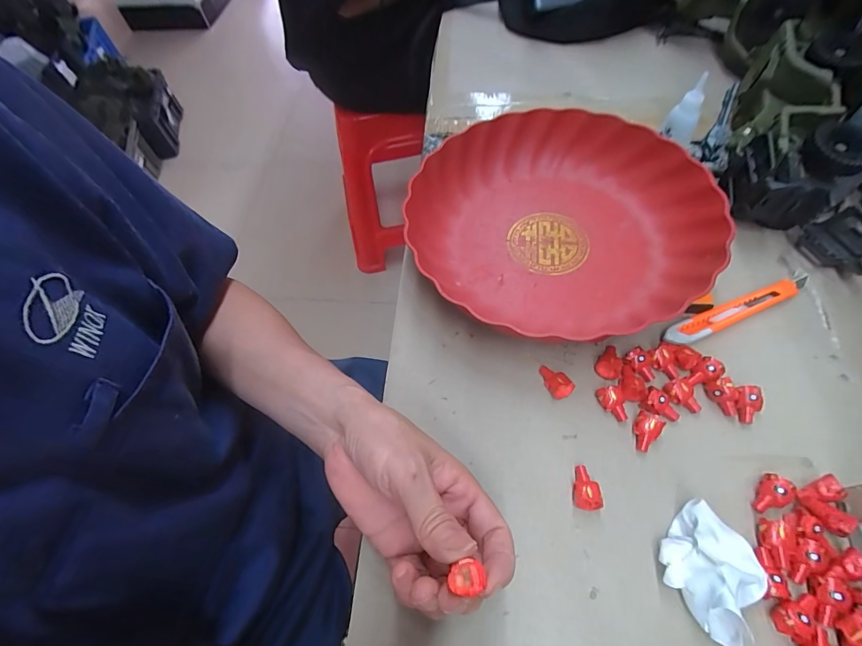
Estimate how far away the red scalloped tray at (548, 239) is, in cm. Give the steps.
Edges: (403, 220), (733, 220)
Real size across the view ≈ 28.6 cm
Size in the image = 733 − 403 = 330 px
Focal length ≈ 410 px
Distance = focal length × real size / size in the image = 410 × 28.6 / 330 = 35.5 cm
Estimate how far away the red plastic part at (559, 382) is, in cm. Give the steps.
Edges: (543, 365), (567, 397)
Real size across the view ≈ 2.9 cm
Size in the image = √((567 − 543)² + (397 − 365)²) = 40 px
Distance = focal length × real size / size in the image = 410 × 2.9 / 40 = 29.7 cm
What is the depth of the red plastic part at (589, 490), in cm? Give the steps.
Edges: (583, 465), (589, 511)
Real size across the view ≈ 3.0 cm
Size in the image = √((589 − 583)² + (511 − 465)²) = 46 px
Distance = focal length × real size / size in the image = 410 × 3.0 / 46 = 26.7 cm
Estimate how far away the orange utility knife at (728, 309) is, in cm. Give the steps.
Edges: (665, 341), (805, 281)
Real size across the view ≈ 11.9 cm
Size in the image = √((805 − 665)² + (341 − 281)²) = 152 px
Distance = focal length × real size / size in the image = 410 × 11.9 / 152 = 32.1 cm
